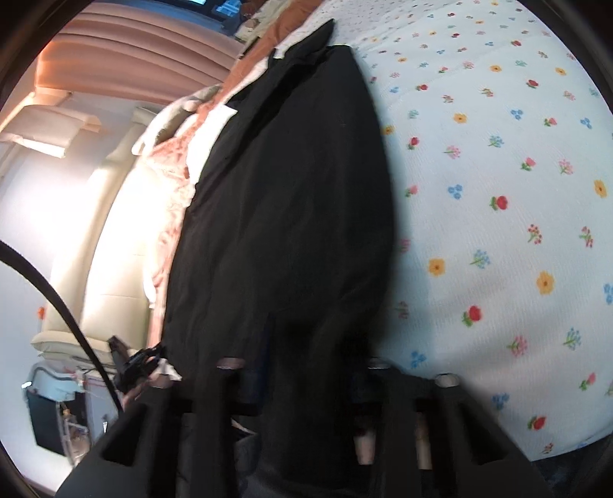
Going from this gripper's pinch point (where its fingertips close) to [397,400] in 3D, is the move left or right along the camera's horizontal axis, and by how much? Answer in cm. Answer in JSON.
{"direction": "right", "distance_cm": 3.0}

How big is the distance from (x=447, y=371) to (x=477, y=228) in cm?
6.6

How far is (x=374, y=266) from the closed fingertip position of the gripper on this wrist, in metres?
0.05

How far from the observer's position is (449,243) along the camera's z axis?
0.10m

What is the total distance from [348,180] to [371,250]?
44mm

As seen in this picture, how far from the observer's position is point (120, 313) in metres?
0.86

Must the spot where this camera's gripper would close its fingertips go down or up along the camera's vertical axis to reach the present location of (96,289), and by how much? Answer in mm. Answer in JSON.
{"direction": "down", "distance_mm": 114}

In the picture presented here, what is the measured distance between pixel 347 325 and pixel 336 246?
0.134 ft

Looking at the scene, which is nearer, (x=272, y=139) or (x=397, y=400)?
(x=397, y=400)

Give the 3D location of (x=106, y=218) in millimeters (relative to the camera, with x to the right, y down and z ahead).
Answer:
(-1081, -228, 988)

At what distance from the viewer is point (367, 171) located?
128 millimetres

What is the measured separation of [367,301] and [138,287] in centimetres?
117.9

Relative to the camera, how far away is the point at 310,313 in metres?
0.11

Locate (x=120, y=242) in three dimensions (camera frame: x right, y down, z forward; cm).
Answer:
(-94.8, -9.0, 99.7)

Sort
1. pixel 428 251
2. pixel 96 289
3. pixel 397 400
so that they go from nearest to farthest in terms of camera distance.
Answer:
pixel 397 400 < pixel 428 251 < pixel 96 289

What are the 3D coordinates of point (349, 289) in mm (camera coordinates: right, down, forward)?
(23, 14, 107)

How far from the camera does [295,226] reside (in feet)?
0.46

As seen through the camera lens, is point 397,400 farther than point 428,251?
No

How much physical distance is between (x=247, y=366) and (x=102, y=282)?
1.24m

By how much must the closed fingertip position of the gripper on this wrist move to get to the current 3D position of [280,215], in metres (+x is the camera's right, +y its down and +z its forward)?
(-0.013, -0.065, 0.024)

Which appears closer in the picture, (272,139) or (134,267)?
(272,139)

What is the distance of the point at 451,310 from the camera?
8.8 cm

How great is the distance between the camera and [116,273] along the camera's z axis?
0.92m

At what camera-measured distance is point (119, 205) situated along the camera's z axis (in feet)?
3.48

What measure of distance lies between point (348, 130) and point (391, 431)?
16.3cm

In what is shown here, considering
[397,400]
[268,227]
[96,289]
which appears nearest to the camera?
[397,400]

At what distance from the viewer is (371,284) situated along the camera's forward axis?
104 mm
